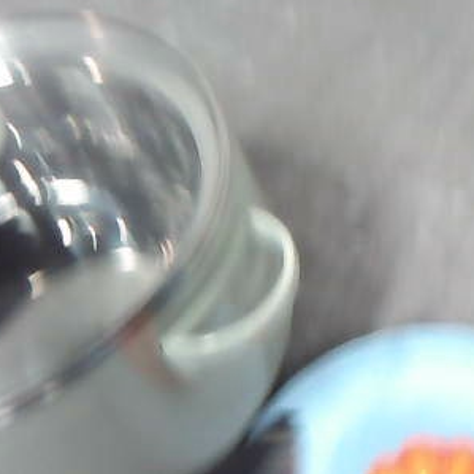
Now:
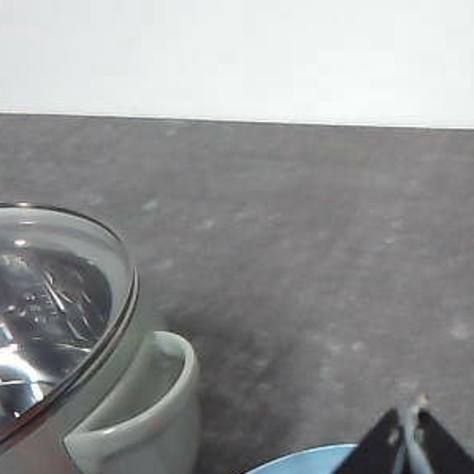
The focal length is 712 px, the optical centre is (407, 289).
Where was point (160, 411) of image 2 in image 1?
[266, 325]
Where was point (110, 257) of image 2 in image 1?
[193, 100]
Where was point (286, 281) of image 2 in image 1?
[379, 101]
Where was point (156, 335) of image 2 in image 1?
[251, 217]
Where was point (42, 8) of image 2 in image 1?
out of view
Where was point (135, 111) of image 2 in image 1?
out of view
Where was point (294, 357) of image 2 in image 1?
[388, 202]
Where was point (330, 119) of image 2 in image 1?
out of view
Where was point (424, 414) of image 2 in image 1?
on the gripper
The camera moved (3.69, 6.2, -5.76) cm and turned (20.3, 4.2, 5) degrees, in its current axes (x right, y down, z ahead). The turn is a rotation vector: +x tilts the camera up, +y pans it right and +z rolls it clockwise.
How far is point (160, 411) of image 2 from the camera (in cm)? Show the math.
Match in image 1: (266, 325)
Lens distortion: small
Without the rotation = (266, 325) rotated by (-20.3, -4.2, -5) degrees = (211, 614)
Disparity in y = 614 − 411 = 203 px
Pixels from centre = 614 − 289 = 325 px
Depth = (focal length × move down − pixels from centre × move ahead) / disparity = (712 × 6.2 − 325 × (-5.76)) / 203 = (4414.4 − (-1872)) / 203 = 6286.4 / 203 = 31.0 cm
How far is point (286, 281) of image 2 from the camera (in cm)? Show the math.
Match in image 1: (379, 101)
Lens distortion: small
Without the rotation = (379, 101) rotated by (-20.3, -4.2, -5) degrees = (323, 362)
Disparity in y = 362 − 281 = 81 px
Pixels from centre = 362 − 289 = 73 px
Depth = (focal length × move down − pixels from centre × move ahead) / disparity = (712 × 6.2 − 73 × (-5.76)) / 81 = (4414.4 − (-420.48)) / 81 = 4834.88 / 81 = 59.7 cm
